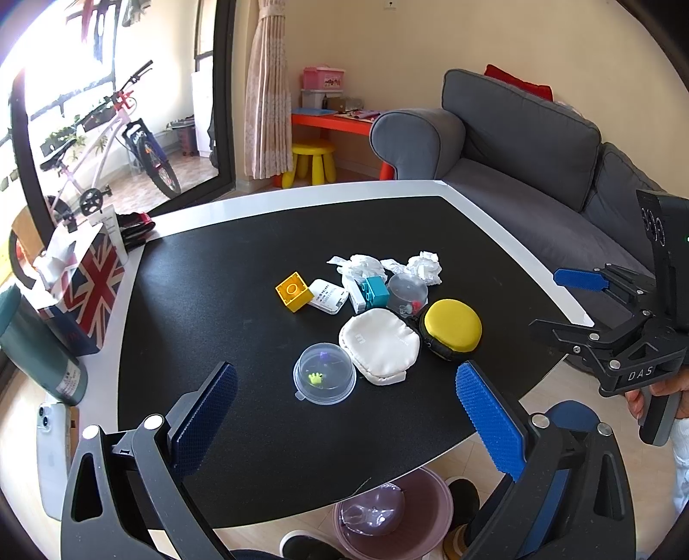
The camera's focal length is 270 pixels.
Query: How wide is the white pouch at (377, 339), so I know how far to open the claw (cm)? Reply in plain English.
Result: Side to side, the width of the white pouch at (377, 339) is about 7.9 centimetres.
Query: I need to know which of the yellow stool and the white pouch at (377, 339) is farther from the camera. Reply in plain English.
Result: Looking at the yellow stool and the white pouch at (377, 339), the one further back is the yellow stool.
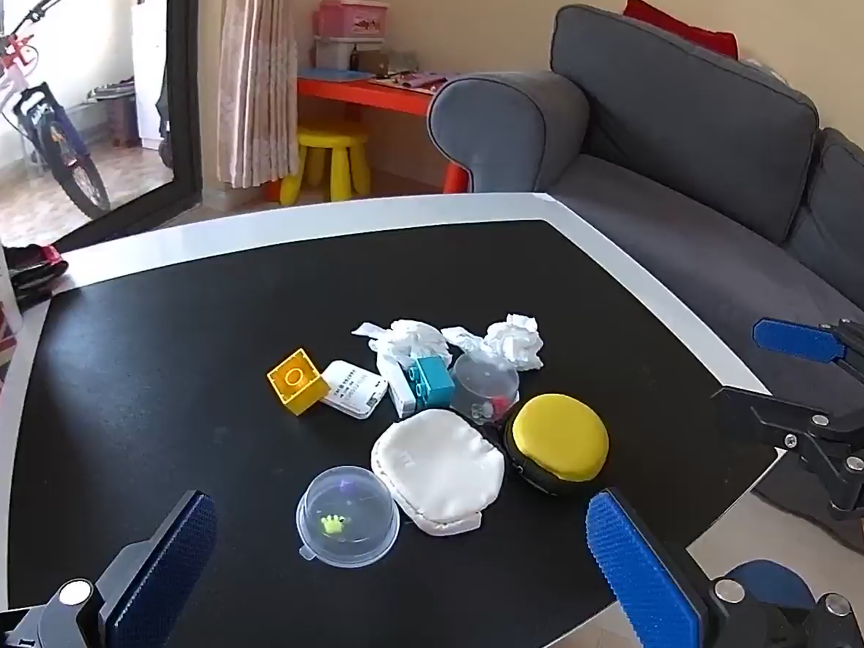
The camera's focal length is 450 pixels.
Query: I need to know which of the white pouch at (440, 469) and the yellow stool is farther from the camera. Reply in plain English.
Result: Looking at the white pouch at (440, 469) and the yellow stool, the one further back is the yellow stool.
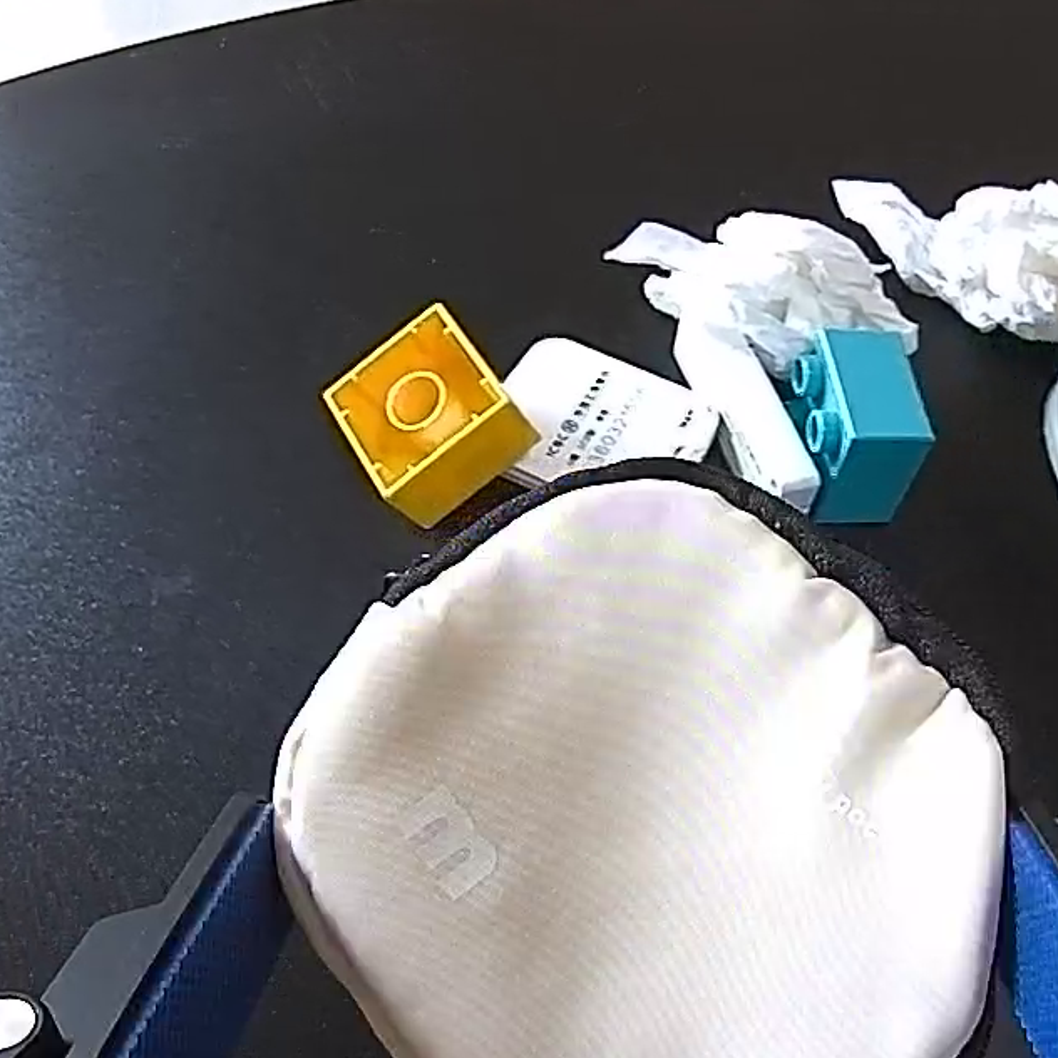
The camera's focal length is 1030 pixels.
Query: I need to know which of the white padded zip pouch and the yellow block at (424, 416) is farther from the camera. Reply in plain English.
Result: Looking at the white padded zip pouch and the yellow block at (424, 416), the one further back is the yellow block.
